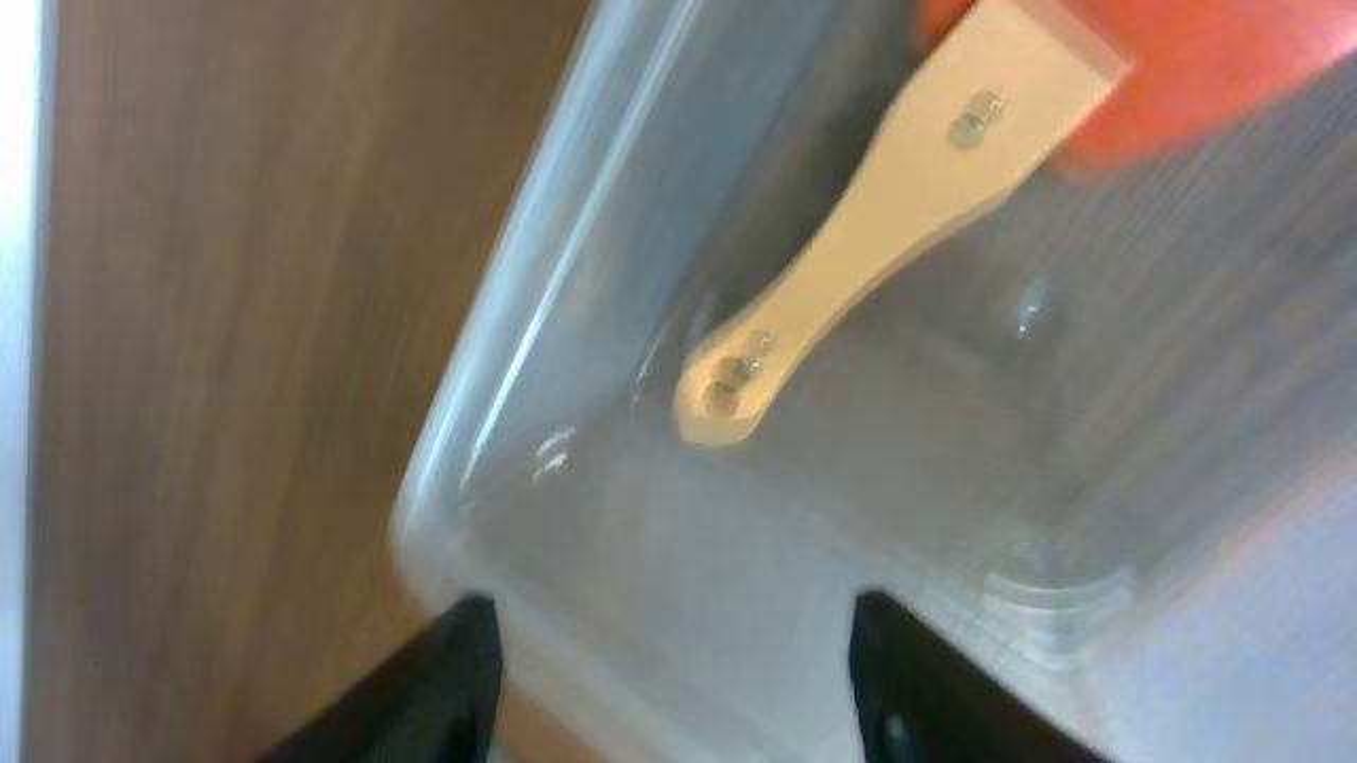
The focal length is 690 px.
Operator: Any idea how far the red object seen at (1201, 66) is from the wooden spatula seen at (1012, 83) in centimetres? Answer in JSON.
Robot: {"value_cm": 4}
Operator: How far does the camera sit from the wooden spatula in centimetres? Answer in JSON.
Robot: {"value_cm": 15}
